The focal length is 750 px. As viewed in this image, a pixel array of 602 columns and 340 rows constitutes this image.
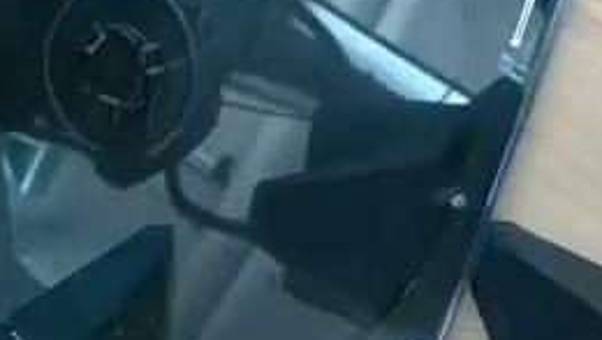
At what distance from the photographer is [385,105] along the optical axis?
0.358 ft

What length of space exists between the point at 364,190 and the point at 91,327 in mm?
51

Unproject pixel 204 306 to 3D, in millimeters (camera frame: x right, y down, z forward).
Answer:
(-16, 23, 125)

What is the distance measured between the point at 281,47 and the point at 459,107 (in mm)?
28

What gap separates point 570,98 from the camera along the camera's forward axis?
0.100m

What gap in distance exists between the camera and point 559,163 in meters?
0.102

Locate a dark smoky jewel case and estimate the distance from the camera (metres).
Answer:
[160,26], 0.121 metres

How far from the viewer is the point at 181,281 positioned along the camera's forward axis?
4.97 inches

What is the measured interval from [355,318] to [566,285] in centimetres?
4.0

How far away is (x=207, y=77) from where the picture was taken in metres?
0.119

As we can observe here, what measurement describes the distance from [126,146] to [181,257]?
21mm

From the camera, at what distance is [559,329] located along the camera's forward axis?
0.275ft

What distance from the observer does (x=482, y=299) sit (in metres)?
0.106

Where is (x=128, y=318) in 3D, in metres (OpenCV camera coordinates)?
(-0.019, 0.016, 0.082)

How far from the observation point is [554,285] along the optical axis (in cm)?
8.5
